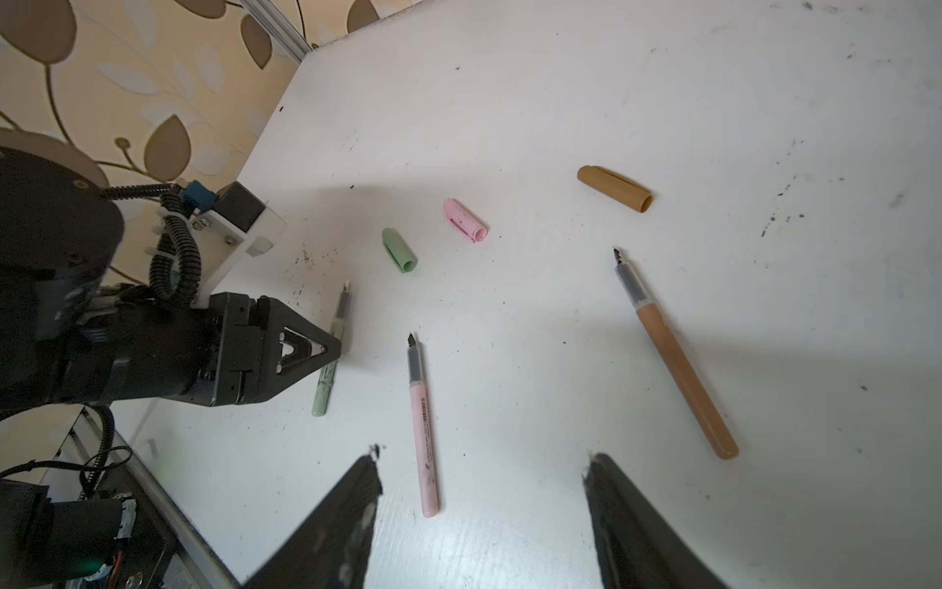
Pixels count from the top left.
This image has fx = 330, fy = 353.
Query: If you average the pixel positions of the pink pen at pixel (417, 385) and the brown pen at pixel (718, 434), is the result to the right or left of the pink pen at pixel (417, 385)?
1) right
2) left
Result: 1
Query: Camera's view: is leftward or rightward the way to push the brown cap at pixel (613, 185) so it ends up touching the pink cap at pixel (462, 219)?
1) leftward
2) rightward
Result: 1
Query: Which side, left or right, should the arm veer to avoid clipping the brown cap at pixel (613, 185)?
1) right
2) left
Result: 2
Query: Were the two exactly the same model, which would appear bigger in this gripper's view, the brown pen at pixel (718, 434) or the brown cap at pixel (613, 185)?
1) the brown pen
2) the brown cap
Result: 1
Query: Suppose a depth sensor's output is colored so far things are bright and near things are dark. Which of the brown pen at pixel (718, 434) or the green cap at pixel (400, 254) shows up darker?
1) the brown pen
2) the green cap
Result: 1
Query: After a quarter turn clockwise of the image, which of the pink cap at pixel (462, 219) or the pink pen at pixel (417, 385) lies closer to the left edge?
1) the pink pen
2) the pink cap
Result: 1
